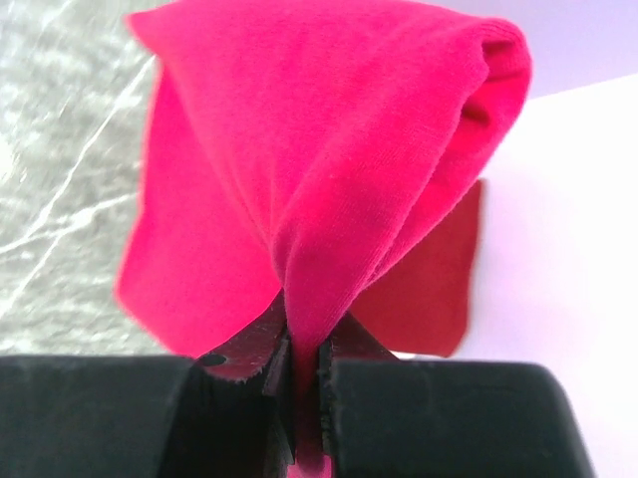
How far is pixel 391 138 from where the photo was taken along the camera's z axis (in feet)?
0.340

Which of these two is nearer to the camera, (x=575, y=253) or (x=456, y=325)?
(x=575, y=253)

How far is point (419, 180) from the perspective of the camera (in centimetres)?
10.5

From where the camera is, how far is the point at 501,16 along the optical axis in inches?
13.93

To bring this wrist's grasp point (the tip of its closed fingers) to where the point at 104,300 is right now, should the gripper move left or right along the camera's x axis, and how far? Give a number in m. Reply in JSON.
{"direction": "left", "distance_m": 0.204}

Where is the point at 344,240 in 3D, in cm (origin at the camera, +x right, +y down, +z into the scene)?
(0.4, 0.1, 10.1)

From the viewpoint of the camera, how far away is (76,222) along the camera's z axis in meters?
0.350

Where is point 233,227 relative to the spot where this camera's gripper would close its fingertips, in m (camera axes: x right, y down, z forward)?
(-0.037, -0.023, 0.029)

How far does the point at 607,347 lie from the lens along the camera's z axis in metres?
0.338

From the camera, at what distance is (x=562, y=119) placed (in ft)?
1.402

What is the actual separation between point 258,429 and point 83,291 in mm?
369

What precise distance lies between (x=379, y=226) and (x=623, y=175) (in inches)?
14.75

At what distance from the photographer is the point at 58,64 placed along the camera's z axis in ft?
1.098

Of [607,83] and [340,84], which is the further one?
[607,83]

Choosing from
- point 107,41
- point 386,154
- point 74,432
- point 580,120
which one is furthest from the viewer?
point 580,120

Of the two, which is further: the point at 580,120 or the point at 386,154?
the point at 580,120

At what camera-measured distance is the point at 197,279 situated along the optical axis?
0.616 feet

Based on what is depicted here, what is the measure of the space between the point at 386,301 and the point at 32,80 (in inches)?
14.55

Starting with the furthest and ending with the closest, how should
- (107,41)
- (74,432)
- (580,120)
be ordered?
1. (580,120)
2. (107,41)
3. (74,432)

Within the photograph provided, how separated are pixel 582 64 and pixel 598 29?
50 mm

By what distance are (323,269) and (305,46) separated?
0.260 feet

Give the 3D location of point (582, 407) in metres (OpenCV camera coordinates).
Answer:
(0.226, 0.151, 0.342)

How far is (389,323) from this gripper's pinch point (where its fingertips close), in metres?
0.259

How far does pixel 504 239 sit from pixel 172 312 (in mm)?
381

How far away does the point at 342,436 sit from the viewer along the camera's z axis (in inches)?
1.17

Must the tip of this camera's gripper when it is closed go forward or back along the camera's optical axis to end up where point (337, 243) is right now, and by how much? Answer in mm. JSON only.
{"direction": "back", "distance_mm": 48}

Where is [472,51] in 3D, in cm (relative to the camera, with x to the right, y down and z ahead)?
(4.0, -5.1, 10.7)
